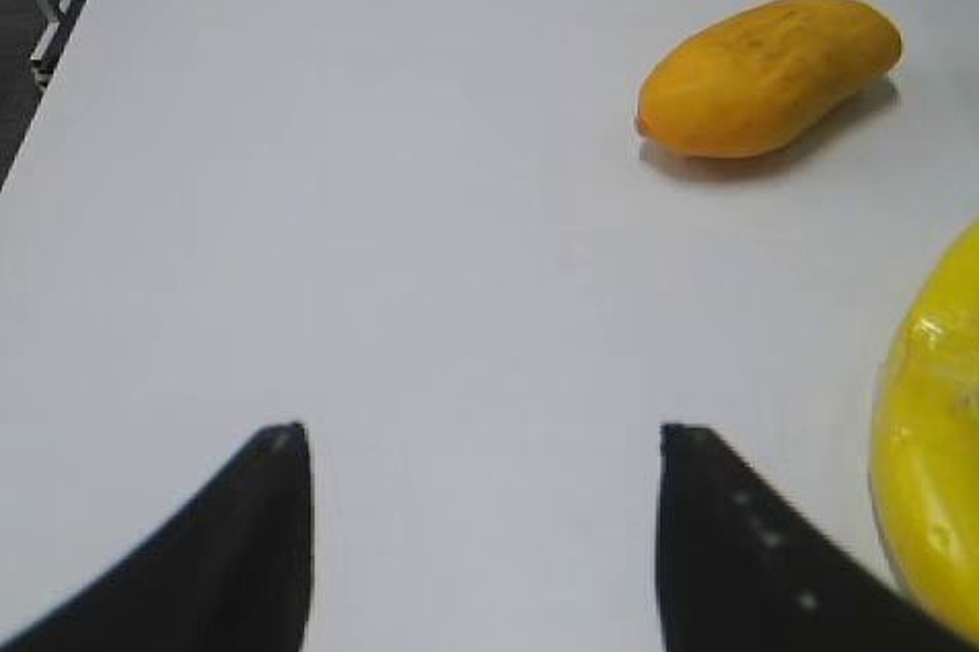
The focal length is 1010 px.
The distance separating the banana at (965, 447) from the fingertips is two hundred sixty millimetres.
